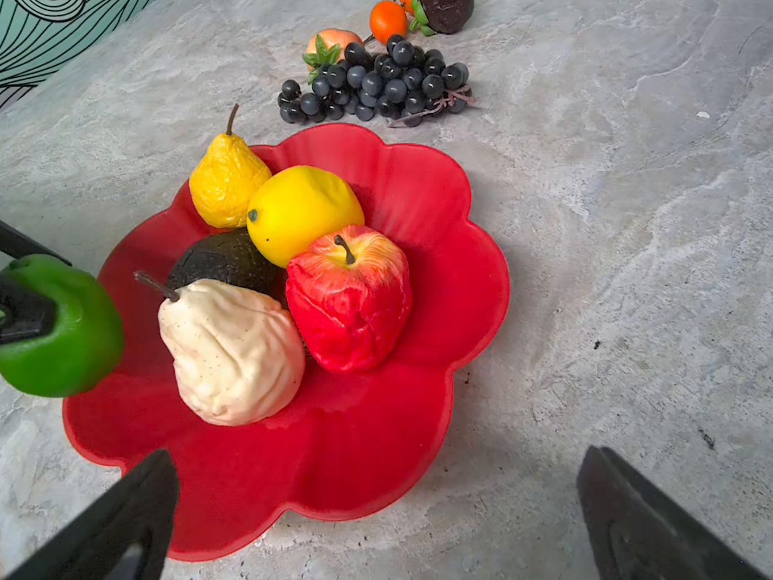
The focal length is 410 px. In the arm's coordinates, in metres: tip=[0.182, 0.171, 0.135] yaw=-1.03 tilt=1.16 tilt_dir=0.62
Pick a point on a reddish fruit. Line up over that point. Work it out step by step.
Reddish fruit: at (350, 295)
Going straight down, the gripper lands at: (421, 534)
Gap right in the image ≈ -0.021 m
Gap up in the image ≈ 0.084 m
Image right, in the arm's axes = (cos(yaw), sin(yaw)) = (cos(-1.03), sin(-1.03)) = (0.515, -0.857)
Image up, in the arm's axes = (-sin(yaw), cos(yaw)) = (0.857, 0.515)
Move = gap right · image right + gap up · image up = -0.021 · (0.515, -0.857) + 0.084 · (0.857, 0.515) = (0.061, 0.061) m
Target = tip + move = (0.182, 0.171) + (0.061, 0.061) = (0.243, 0.232) m
Length of the move = √(0.061² + 0.061²) = 0.086 m
Lined up to begin with (within 0.02 m)? 0.086 ≥ 0.02, so no
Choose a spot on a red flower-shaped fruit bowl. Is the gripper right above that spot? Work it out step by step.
Red flower-shaped fruit bowl: at (346, 448)
Going straight down, the gripper lands at: (421, 534)
Gap right in the image ≈ -0.033 m
Gap up in the image ≈ 0.033 m
Image right, in the arm's axes = (cos(yaw), sin(yaw)) = (cos(-1.03), sin(-1.03)) = (0.515, -0.857)
Image up, in the arm's axes = (-sin(yaw), cos(yaw)) = (0.857, 0.515)
Move = gap right · image right + gap up · image up = -0.033 · (0.515, -0.857) + 0.033 · (0.857, 0.515) = (0.011, 0.045) m
Target = tip + move = (0.182, 0.171) + (0.011, 0.045) = (0.193, 0.216) m
Length of the move = √(0.011² + 0.045²) = 0.046 m
Lined up (within 0.02 m)? 0.046 ≥ 0.02, so no
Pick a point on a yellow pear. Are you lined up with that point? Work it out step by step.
Yellow pear: at (229, 176)
Going straight down, the gripper lands at: (421, 534)
Gap right in the image ≈ -0.105 m
Gap up in the image ≈ 0.179 m
Image right, in the arm's axes = (cos(yaw), sin(yaw)) = (cos(-1.03), sin(-1.03)) = (0.515, -0.857)
Image up, in the arm's axes = (-sin(yaw), cos(yaw)) = (0.857, 0.515)
Move = gap right · image right + gap up · image up = -0.105 · (0.515, -0.857) + 0.179 · (0.857, 0.515) = (0.099, 0.182) m
Target = tip + move = (0.182, 0.171) + (0.099, 0.182) = (0.281, 0.353) m
Length of the move = √(0.099² + 0.182²) = 0.207 m
Lined up (within 0.02 m)? 0.207 ≥ 0.02, so no
